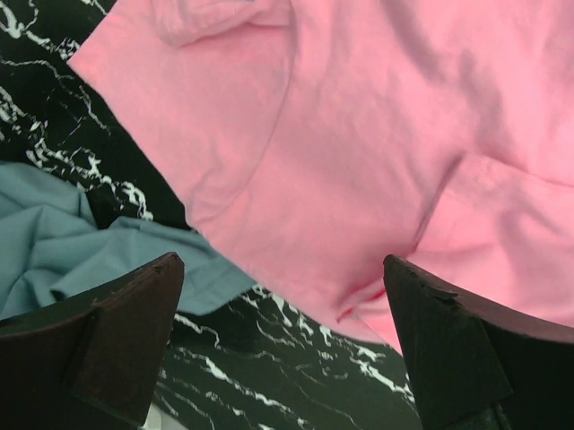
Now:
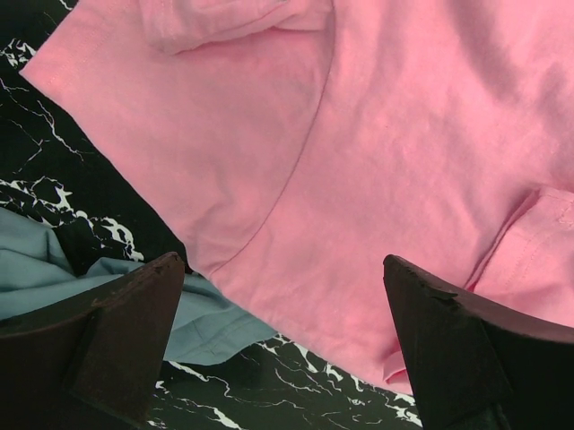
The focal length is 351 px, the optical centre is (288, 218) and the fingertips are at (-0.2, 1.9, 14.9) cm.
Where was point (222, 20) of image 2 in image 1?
[210, 17]
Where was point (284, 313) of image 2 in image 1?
[259, 262]
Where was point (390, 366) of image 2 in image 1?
[341, 308]
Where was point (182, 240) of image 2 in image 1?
[182, 201]
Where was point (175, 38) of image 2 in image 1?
[177, 32]
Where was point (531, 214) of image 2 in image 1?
[458, 177]
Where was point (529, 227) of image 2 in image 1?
[459, 190]
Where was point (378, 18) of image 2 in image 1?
[329, 15]
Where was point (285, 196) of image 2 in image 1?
[263, 163]
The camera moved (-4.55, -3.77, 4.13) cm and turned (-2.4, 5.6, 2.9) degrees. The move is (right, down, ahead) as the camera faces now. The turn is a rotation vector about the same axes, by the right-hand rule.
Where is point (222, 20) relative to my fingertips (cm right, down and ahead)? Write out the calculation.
Match in image 1: (210, 17)
Lens distortion: small
Corrected for the turn = (210, 17) rotated by (2.4, -5.6, -2.9) degrees = (159, -4)
Shift in x = 159 - 222 = -63 px
Pixels from centre = 159 - 288 = -129 px
Depth = (focal length * move right - pixels from centre * move ahead) / shift = (351 * (-4.55) - (-129) * 4.13) / (-63) = (-1597.05 - (-532.77)) / (-63) = -1064.28 / (-63) = 16.9 cm
Right of the camera = (x - centre x) * depth / focal length = (222 - 288) * 16.9 / 351 = -3.2 cm
Down from the camera = (y - centre y) * depth / focal length = (20 - 218) * 16.9 / 351 = -9.5 cm
From the fingertips = (right, down, depth) - fingertips = (-3.2, -9.5, 16.9) - (-0.2, 1.9, 14.9) = (-3.0, -11.4, 2.0) cm
If I closed now, would that point be between the fingertips? no
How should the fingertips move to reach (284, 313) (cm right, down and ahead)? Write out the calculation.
Match in image 1: (259, 262)
Lens distortion: small
Corrected for the turn = (259, 262) rotated by (2.4, -5.6, -2.9) degrees = (226, 250)
Shift in y = 250 - 313 = -63 px
Pixels from centre = 250 - 218 = 32 px
Depth = (focal length * move down - pixels from centre * move ahead) / shift = (351 * (-3.77) - 32 * 4.13) / (-63) = (-1323.27 - 132.16) / (-63) = -1455.43 / (-63) = 23.1 cm
Right of the camera = (x - centre x) * depth / focal length = (284 - 288) * 23.1 / 351 = -0.3 cm
Down from the camera = (y - centre y) * depth / focal length = (313 - 218) * 23.1 / 351 = 6.3 cm
From the fingertips = (right, down, depth) - fingertips = (-0.3, 6.3, 23.1) - (-0.2, 1.9, 14.9) = (-0.1, 4.4, 8.2) cm
If I closed now, would that point be between the fingertips? no
